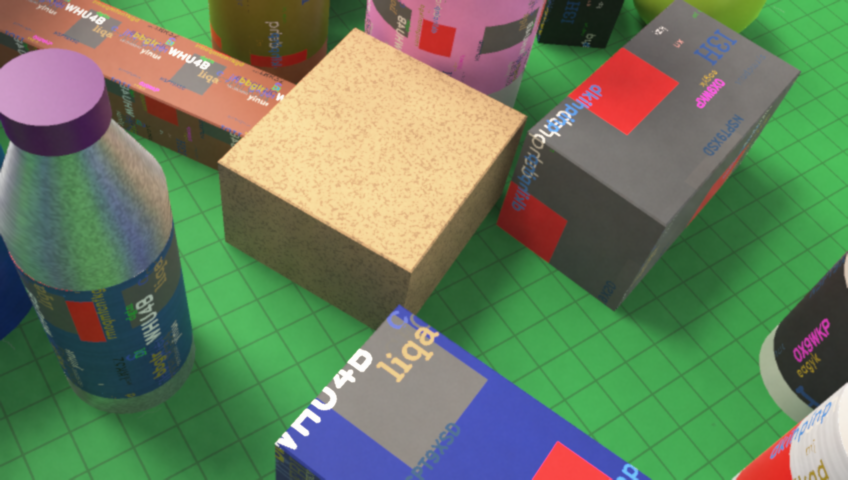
Input: Out of the box at pixel (641, 149) and the bottle at pixel (92, 235), which one is the farther away?
Output: the box
Input: what depth is the spot at pixel (676, 211) at
Output: around 37.1 cm
Input: Estimate depth: the spot at pixel (215, 150).
Output: around 42.8 cm
Input: Length of the straight line joining the spot at pixel (676, 211) and the spot at pixel (319, 183)?
Output: around 15.2 cm
